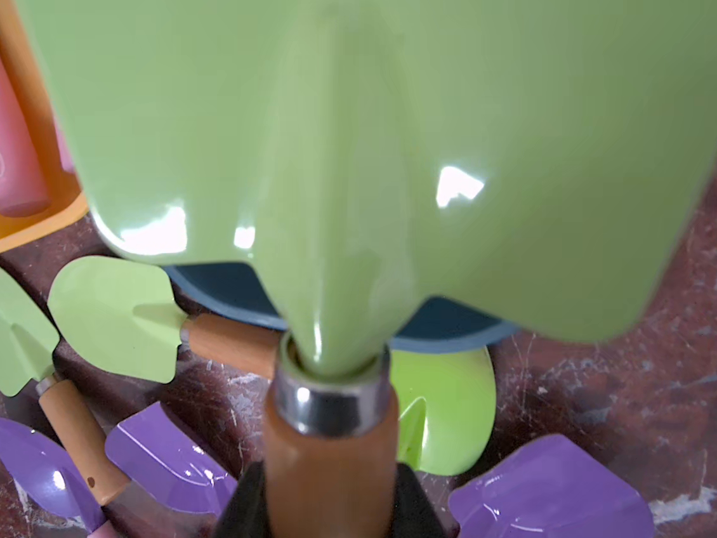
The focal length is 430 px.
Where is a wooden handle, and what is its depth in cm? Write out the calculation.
Pixel: (74, 424)
Endpoints: (50, 385), (117, 495)
Apparent span = sqrt((117 - 50)**2 + (495 - 385)**2) = 129 px
Real span ~ 8.1 cm
Depth = focal length * real span / apparent span = 430 * 8.1 / 129 = 27.0 cm
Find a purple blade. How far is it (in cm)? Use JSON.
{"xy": [548, 511], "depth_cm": 21.8}
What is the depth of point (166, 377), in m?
0.27
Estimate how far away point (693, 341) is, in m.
0.19
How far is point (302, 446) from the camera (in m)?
0.07
